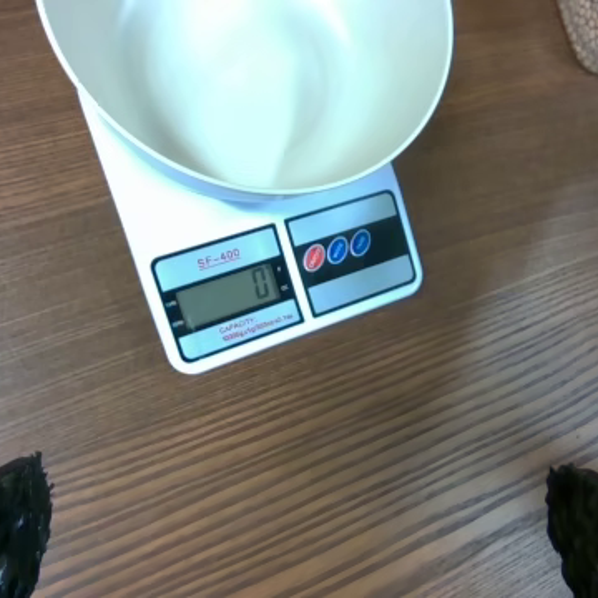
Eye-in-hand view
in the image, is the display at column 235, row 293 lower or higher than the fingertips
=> The display at column 235, row 293 is higher in the image.
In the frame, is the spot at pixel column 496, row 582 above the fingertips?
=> No.
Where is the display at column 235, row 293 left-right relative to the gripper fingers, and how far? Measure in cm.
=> Looks like 4.0 centimetres left.
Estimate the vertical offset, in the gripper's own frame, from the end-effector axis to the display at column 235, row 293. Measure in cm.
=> Go 4.9 centimetres down.
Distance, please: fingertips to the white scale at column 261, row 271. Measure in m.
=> 0.199 metres from the fingertips.
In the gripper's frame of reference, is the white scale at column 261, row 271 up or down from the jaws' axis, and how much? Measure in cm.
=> Move the gripper 4.0 centimetres down.
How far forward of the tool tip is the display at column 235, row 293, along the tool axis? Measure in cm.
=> Roughly 18.4 centimetres.
